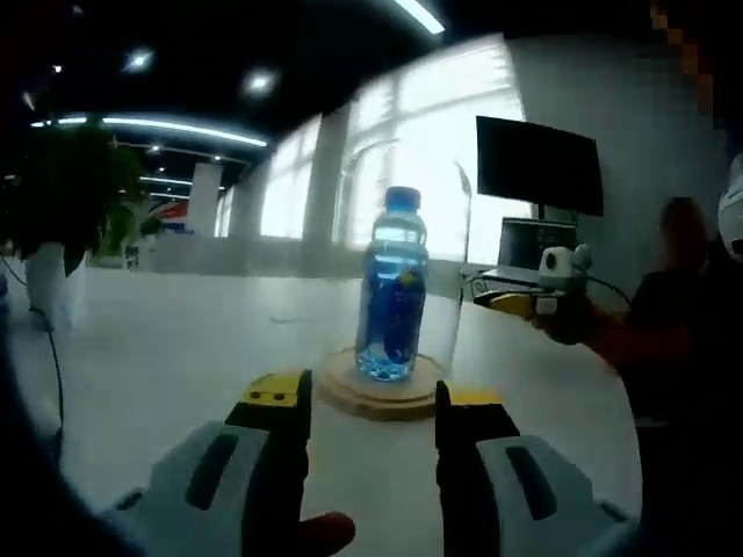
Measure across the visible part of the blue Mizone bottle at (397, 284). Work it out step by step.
Actual span ≈ 6.4 cm
Endpoints: (363, 281), (425, 287)
Span in the image = √((425 − 363)² + (287 − 281)²) = 62 px
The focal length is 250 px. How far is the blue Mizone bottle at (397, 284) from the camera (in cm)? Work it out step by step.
Depth = focal length × actual span ÷ span in the image = 250 × 6.4 ÷ 62 = 25.8 cm
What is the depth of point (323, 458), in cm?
13.9
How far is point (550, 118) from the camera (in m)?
0.953
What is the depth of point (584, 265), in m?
0.276
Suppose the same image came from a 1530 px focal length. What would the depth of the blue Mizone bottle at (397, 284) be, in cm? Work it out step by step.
Depth = focal length × actual span ÷ span in the image = 1530 × 6.4 ÷ 62 = 157.9 cm
